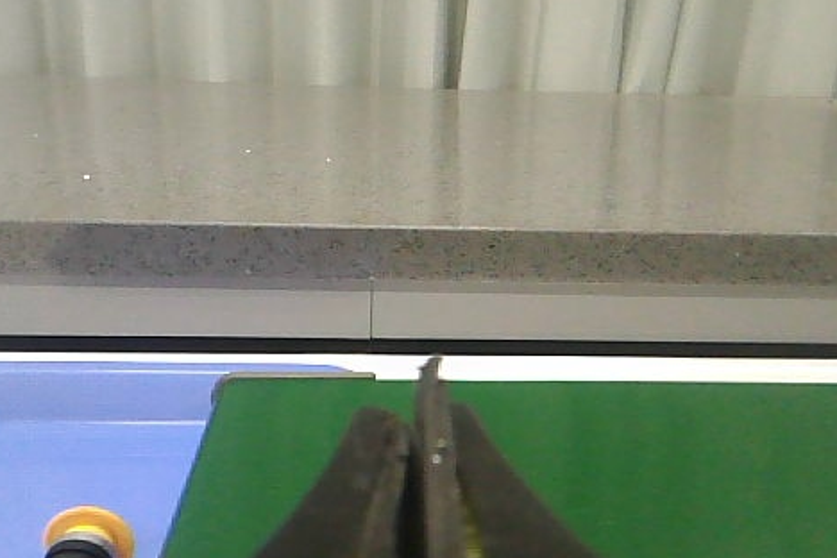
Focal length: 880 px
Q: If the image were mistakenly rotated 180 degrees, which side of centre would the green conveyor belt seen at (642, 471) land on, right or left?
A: left
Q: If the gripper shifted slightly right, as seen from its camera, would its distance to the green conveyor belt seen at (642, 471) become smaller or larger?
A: smaller
